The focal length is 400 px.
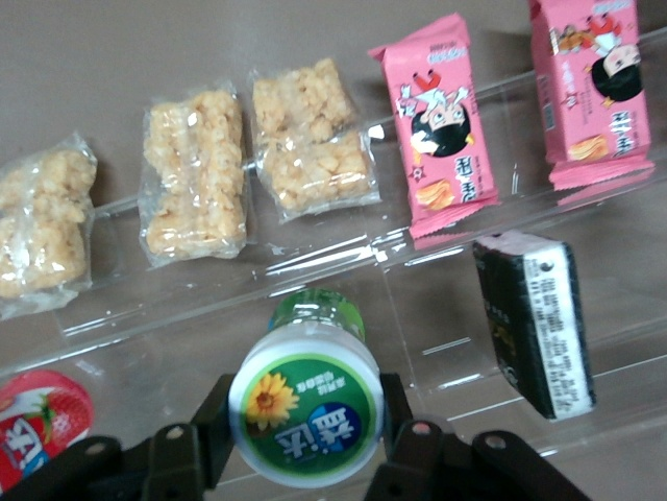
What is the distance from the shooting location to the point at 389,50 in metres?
0.227

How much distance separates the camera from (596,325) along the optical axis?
306 millimetres

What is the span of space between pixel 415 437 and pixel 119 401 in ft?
0.980

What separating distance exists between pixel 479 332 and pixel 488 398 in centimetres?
5.4

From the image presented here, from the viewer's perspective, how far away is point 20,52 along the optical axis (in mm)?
292

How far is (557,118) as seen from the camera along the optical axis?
23.5 centimetres

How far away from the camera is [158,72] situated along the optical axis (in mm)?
292

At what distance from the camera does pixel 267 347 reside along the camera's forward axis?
0.135 m

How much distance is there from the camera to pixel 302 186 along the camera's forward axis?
0.793ft

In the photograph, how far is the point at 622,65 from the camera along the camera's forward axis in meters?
0.223

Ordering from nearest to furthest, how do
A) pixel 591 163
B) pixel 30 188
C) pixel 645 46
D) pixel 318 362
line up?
1. pixel 318 362
2. pixel 591 163
3. pixel 30 188
4. pixel 645 46

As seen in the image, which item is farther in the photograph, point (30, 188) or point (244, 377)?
point (30, 188)

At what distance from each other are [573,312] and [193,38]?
0.979ft

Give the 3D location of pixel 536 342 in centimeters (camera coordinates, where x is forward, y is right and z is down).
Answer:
(16.5, 8.2, 3.8)

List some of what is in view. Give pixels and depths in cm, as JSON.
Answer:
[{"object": "green gum", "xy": [314, 307], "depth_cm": 18.6}]

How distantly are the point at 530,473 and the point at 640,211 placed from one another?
11.41 inches

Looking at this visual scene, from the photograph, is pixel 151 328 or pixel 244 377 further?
pixel 151 328

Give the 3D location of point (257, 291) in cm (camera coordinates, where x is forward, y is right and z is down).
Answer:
(30.5, -6.1, 3.1)
